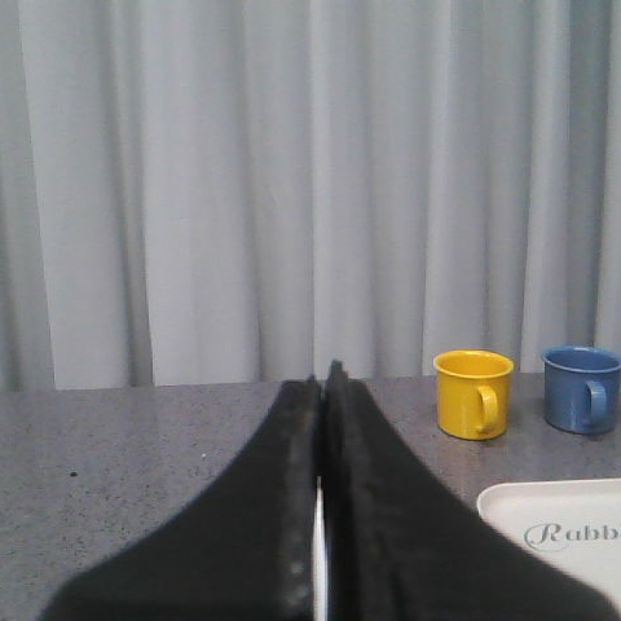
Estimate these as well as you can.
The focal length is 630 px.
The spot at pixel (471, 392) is 0.052 metres above the table.
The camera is 0.281 metres above the table.
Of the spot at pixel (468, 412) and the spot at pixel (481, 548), the spot at pixel (481, 548) is higher.
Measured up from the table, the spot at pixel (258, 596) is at 0.243 metres.
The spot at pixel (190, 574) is 0.243 metres above the table.
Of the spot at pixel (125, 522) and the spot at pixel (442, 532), the spot at pixel (125, 522) is lower.
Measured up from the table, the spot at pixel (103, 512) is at 0.000 metres.
